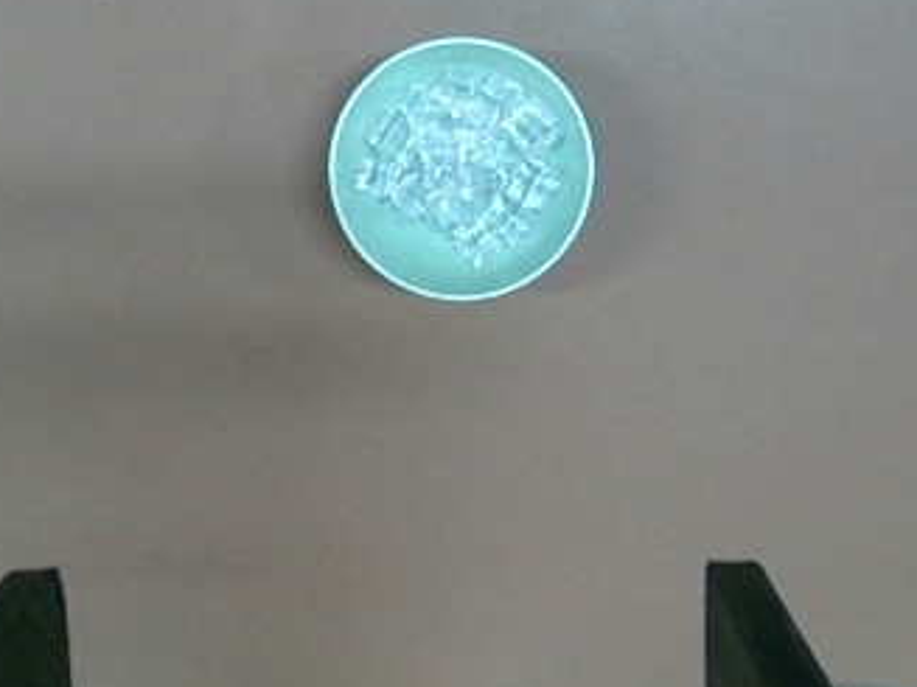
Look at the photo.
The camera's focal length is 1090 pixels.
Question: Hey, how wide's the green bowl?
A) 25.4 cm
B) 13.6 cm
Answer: B

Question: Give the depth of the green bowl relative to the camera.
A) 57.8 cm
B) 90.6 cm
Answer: A

